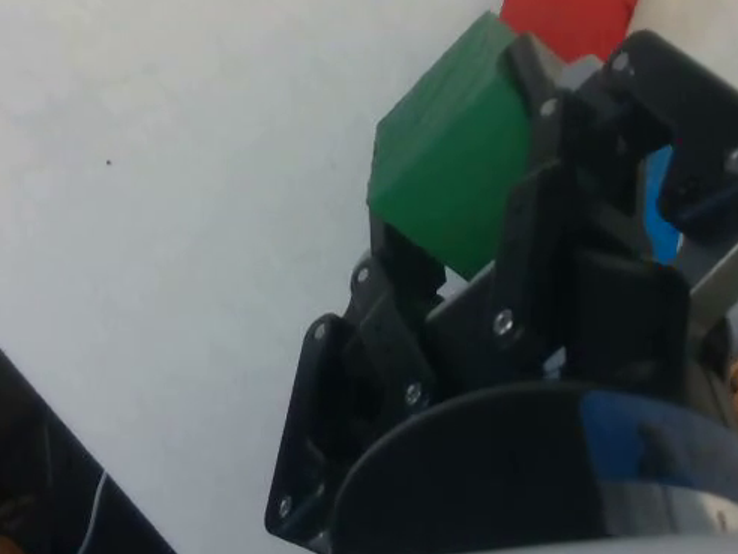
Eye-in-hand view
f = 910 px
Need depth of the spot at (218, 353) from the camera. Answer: about 0.544 meters
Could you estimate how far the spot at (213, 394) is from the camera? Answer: about 0.560 meters
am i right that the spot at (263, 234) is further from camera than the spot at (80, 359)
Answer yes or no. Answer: no
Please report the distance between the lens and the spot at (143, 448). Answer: about 0.600 meters
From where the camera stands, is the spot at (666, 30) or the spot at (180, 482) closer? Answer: the spot at (666, 30)
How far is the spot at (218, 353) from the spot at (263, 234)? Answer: about 0.091 meters
